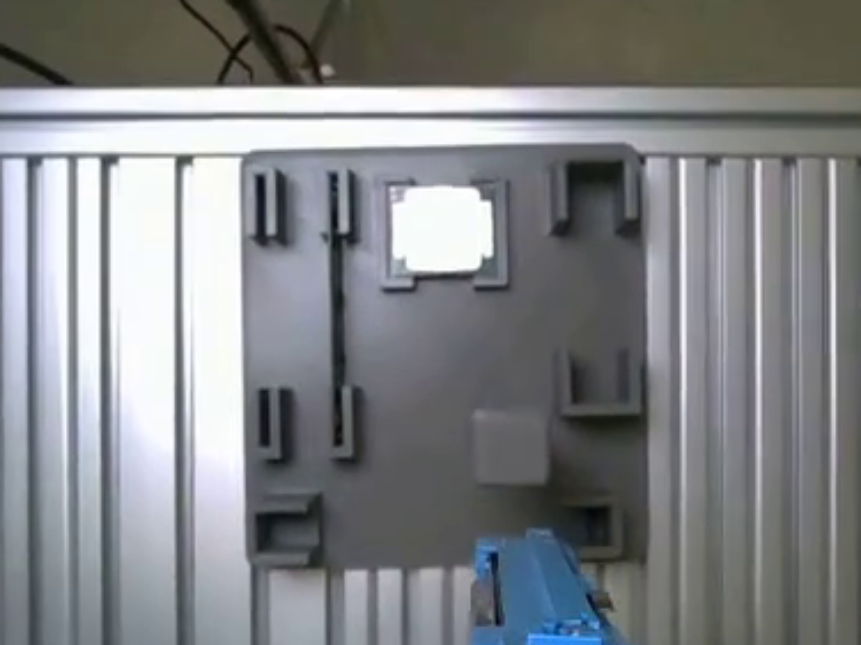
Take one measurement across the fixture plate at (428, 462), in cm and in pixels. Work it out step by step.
True size ≈ 21.5 cm
Edges: (440, 150), (449, 566)
Apparent size = √((449 - 440)² + (566 - 150)²) = 416 px
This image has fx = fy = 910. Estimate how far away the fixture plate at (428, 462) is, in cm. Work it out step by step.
Distance from the camera = focal length × true size / apparent size = 910 × 21.5 / 416 = 47.0 cm
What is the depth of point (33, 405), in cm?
47.6
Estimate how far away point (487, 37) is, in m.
1.320
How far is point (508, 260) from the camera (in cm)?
46.5
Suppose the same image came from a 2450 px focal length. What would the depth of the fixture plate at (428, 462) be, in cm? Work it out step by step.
Distance from the camera = focal length × true size / apparent size = 2450 × 21.5 / 416 = 126.6 cm
